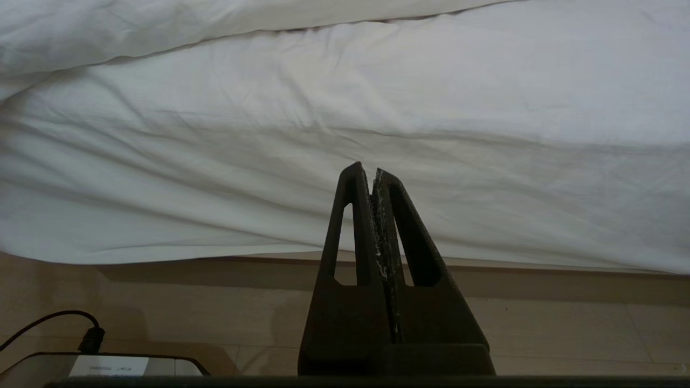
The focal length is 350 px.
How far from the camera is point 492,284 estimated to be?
0.820 m

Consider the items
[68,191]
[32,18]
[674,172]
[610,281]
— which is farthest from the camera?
[610,281]

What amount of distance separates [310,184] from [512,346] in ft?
2.023

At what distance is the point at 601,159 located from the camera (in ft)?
1.223

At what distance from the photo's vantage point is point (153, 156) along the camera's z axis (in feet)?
1.306

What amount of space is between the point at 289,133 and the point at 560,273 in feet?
2.591

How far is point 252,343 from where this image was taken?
72.8 centimetres

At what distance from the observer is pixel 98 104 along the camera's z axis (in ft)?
1.221

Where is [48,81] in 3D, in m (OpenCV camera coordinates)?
(-0.321, -0.122, 0.373)

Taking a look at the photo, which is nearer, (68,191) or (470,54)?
(470,54)

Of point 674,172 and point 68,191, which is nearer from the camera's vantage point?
point 674,172

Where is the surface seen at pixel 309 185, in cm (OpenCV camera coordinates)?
(-4.4, -1.1, 41.2)

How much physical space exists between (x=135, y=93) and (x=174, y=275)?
568 millimetres

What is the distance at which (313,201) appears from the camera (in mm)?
430

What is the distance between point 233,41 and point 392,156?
0.222m

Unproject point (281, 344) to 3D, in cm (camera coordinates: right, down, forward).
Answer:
(-13.7, 31.4, 72.6)

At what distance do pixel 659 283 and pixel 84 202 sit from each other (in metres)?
1.189

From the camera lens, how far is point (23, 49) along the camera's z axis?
0.325 metres

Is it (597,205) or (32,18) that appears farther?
(597,205)

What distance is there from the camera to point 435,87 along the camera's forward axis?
371 millimetres

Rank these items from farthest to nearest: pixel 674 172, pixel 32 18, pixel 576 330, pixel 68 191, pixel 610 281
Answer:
pixel 610 281 → pixel 576 330 → pixel 68 191 → pixel 674 172 → pixel 32 18

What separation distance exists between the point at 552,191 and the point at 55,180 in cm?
60.9

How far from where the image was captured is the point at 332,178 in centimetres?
40.3
